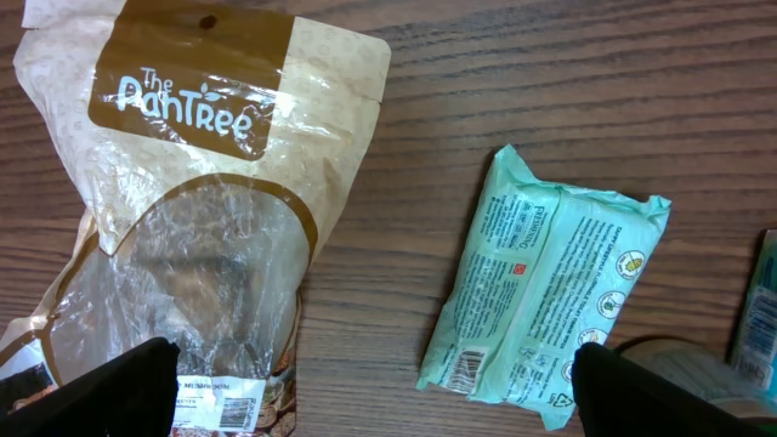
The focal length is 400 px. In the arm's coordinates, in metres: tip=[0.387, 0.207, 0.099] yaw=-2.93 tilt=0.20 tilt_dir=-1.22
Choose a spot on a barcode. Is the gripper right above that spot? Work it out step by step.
Barcode: pixel (463, 378)
Spot straight below the gripper: (391, 239)
Offset right in the picture ~ 0.036 m
Offset up in the picture ~ -0.063 m
Picture right, in the arm's axes = (cos(yaw), sin(yaw)) = (cos(-2.93), sin(-2.93)) = (-0.978, -0.210)
Picture up, in the arm's axes = (-sin(yaw), cos(yaw)) = (0.210, -0.978)
Move = offset right * picture right + offset up * picture up = 0.036 * (-0.978, -0.210) + (-0.063) * (0.210, -0.978) = (-0.048, 0.054) m
New position = tip + move = (0.387, 0.207) + (-0.048, 0.054) = (0.339, 0.261) m
Length of the move = sqrt((-0.048)**2 + 0.054**2) = 0.072 m
Lined up (within 0.02 m)? 0.072 >= 0.02, so no
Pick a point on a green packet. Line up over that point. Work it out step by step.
Green packet: pixel (562, 240)
Spot straight below the gripper: (391, 239)
Offset right in the picture ~ 0.073 m
Offset up in the picture ~ 0.009 m
Picture right, in the arm's axes = (cos(yaw), sin(yaw)) = (cos(-2.93), sin(-2.93)) = (-0.978, -0.210)
Picture up, in the arm's axes = (-sin(yaw), cos(yaw)) = (0.210, -0.978)
Move = offset right * picture right + offset up * picture up = 0.073 * (-0.978, -0.210) + 0.009 * (0.210, -0.978) = (-0.070, -0.024) m
New position = tip + move = (0.387, 0.207) + (-0.070, -0.024) = (0.317, 0.183) m
Length of the move = sqrt((-0.070)**2 + (-0.024)**2) = 0.074 m
Lined up before moving (within 0.02 m)? 0.074 >= 0.02, so no
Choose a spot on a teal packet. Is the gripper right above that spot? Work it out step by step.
Teal packet: pixel (754, 359)
Spot straight below the gripper: (391, 239)
Offset right in the picture ~ 0.173 m
Offset up in the picture ~ -0.051 m
Picture right, in the arm's axes = (cos(yaw), sin(yaw)) = (cos(-2.93), sin(-2.93)) = (-0.978, -0.210)
Picture up, in the arm's axes = (-sin(yaw), cos(yaw)) = (0.210, -0.978)
Move = offset right * picture right + offset up * picture up = 0.173 * (-0.978, -0.210) + (-0.051) * (0.210, -0.978) = (-0.180, 0.014) m
New position = tip + move = (0.387, 0.207) + (-0.180, 0.014) = (0.207, 0.221) m
Length of the move = sqrt((-0.180)**2 + 0.014**2) = 0.181 m
Lined up (within 0.02 m)? 0.181 >= 0.02, so no
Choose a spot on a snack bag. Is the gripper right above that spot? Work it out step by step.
Snack bag: pixel (206, 101)
Spot straight below the gripper: (391, 239)
Offset right in the picture ~ -0.076 m
Offset up in the picture ~ 0.065 m
Picture right, in the arm's axes = (cos(yaw), sin(yaw)) = (cos(-2.93), sin(-2.93)) = (-0.978, -0.210)
Picture up, in the arm's axes = (-sin(yaw), cos(yaw)) = (0.210, -0.978)
Move = offset right * picture right + offset up * picture up = -0.076 * (-0.978, -0.210) + 0.065 * (0.210, -0.978) = (0.088, -0.048) m
New position = tip + move = (0.387, 0.207) + (0.088, -0.048) = (0.475, 0.159) m
Length of the move = sqrt(0.088**2 + (-0.048)**2) = 0.100 m
Lined up (within 0.02 m)? 0.100 >= 0.02, so no
